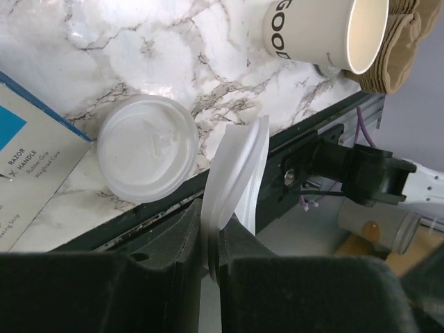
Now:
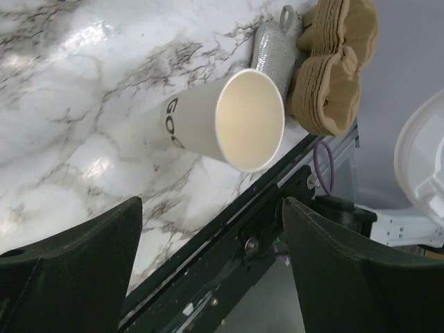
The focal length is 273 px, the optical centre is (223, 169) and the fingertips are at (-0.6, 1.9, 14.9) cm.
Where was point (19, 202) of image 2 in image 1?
[151, 36]
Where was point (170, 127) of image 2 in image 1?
[277, 23]
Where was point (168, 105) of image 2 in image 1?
[279, 4]
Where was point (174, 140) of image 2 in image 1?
[275, 39]
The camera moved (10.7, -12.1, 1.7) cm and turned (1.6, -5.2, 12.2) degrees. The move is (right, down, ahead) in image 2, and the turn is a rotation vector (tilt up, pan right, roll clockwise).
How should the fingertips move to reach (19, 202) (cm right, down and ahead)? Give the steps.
Match in image 1: (151, 36)
Lens distortion: small
With the camera's turn undone = (151, 36) rotated by (-1.6, 5.2, -12.2) degrees = (153, 63)
Parallax in y = 63 − 202 = -139 px
Pixels from centre = 63 − 169 = -106 px
Depth = (focal length × move down − pixels from centre × move ahead) ÷ parallax = (273 × (-12.1) − (-106) × 1.7) ÷ (-139) = (-3303.3 − (-180.2)) ÷ (-139) = -3123.1 ÷ (-139) = 22.5 cm
Right of the camera ≈ -17.2 cm
Down from the camera ≈ 2.7 cm
From the fingertips = (right, down, depth) − fingertips = (-17.2, 2.7, 22.5) − (-0.6, 1.9, 14.9) = (-16.6, 0.8, 7.6) cm
Between the fingers? no
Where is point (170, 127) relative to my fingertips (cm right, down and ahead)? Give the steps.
Match in image 1: (277, 23)
Lens distortion: small
With the camera's turn undone = (277, 23) rotated by (-1.6, 5.2, -12.2) degrees = (270, 20)
Parallax in y = 20 − 127 = -107 px
Pixels from centre = 20 − 169 = -149 px
Depth = (focal length × move down − pixels from centre × move ahead) ÷ parallax = (273 × (-12.1) − (-149) × 1.7) ÷ (-107) = (-3303.3 − (-253.3)) ÷ (-107) = -3050 ÷ (-107) = 28.5 cm
Right of the camera = (x − centre x) × depth ÷ focal length = (170 − 223) × 28.5 ÷ 273 = -5.5 cm
Down from the camera = (y − centre y) × depth ÷ focal length = (127 − 169) × 28.5 ÷ 273 = -4.4 cm
From the fingertips = (right, down, depth) − fingertips = (-5.5, -4.4, 28.5) − (-0.6, 1.9, 14.9) = (-4.9, -6.3, 13.6) cm
Between the fingers? no
